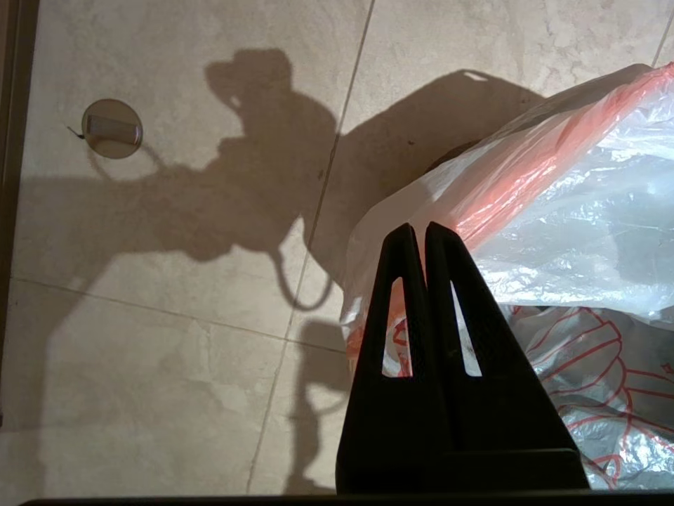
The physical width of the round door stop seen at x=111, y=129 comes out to 63 millimetres.
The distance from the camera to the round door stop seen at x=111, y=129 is 474 millimetres.
